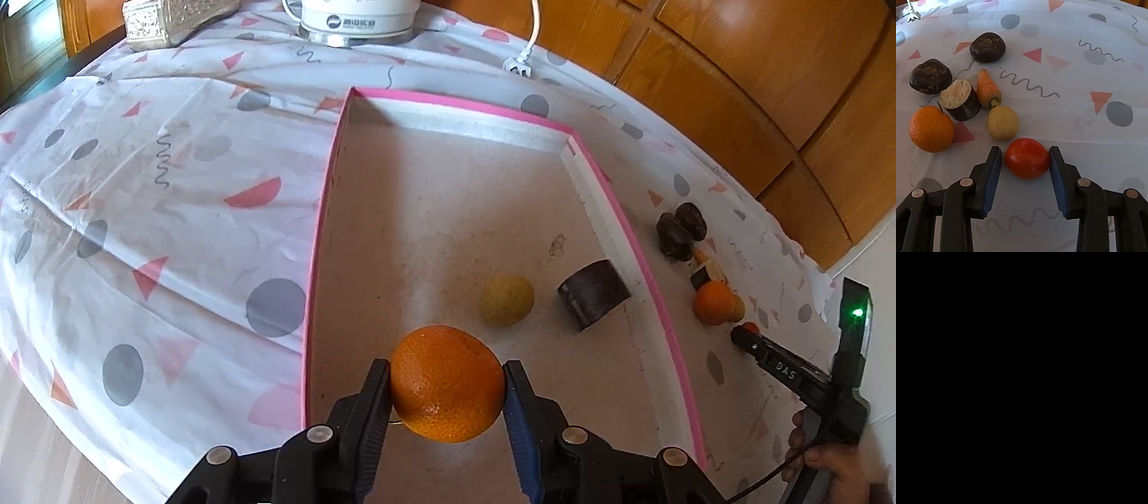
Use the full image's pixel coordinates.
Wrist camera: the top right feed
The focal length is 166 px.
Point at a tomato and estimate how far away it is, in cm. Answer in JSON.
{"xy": [1027, 158], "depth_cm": 10.4}
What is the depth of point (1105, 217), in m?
0.050
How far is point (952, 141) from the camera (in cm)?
12.2
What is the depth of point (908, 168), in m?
0.115
